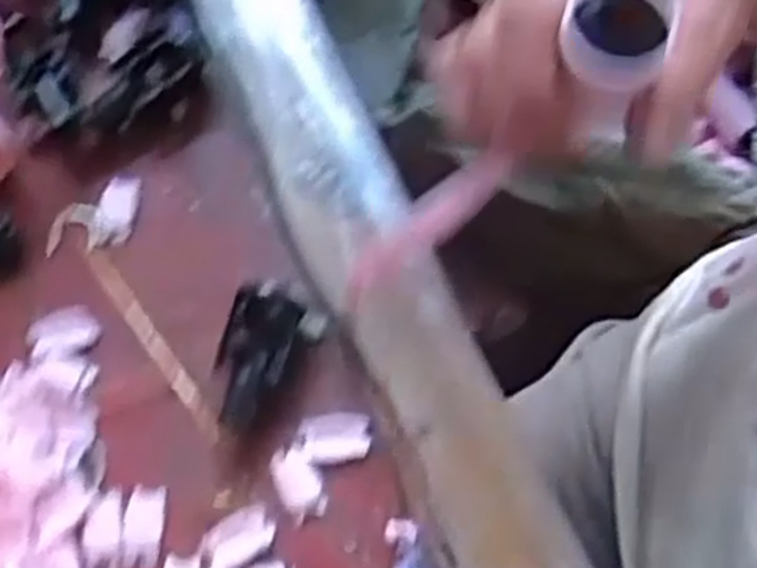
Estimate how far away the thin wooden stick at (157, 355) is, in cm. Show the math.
Edges: (90, 250), (219, 438)
True span ≈ 8.6 cm
Apparent span = √((219 − 90)² + (438 − 250)²) = 228 px
Focal length ≈ 1020 px
Depth = focal length × true span ÷ apparent span = 1020 × 8.6 ÷ 228 = 38.5 cm
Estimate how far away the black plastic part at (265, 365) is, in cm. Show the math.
Edges: (279, 287), (231, 430)
True span ≈ 5.5 cm
Apparent span = √((279 − 231)² + (430 − 287)²) = 151 px
Depth = focal length × true span ÷ apparent span = 1020 × 5.5 ÷ 151 = 37.2 cm
